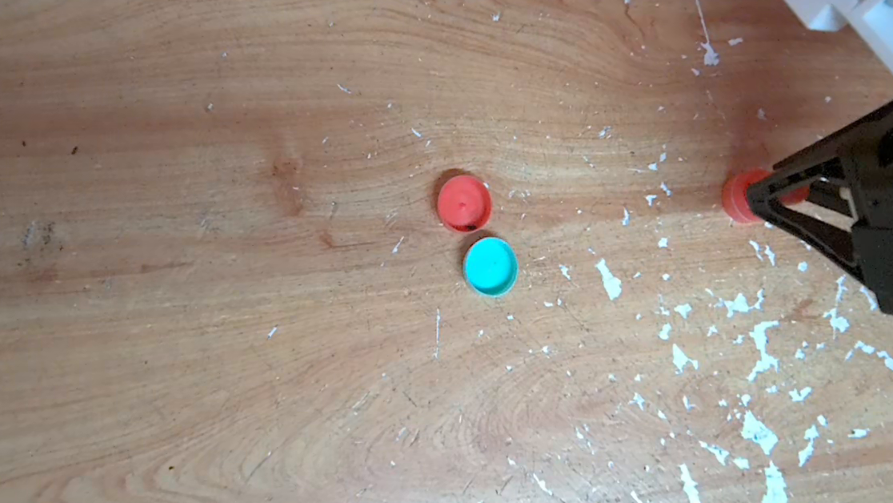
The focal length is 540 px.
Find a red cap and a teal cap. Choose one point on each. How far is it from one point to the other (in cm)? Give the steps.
Red cap: pixel (464, 201), depth ≈ 26.3 cm
Teal cap: pixel (492, 265), depth ≈ 26.1 cm
Gap in the image plane ≈ 3.2 cm
Depth gap = 26.3 - 26.1 = 0.2 cm
Total distance = √(gap in the image plane² + depth gap²) = √(3.2² + 0.2²) = 3.2 cm
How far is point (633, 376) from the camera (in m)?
0.274
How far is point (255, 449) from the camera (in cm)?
23.1
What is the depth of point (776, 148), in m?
0.312
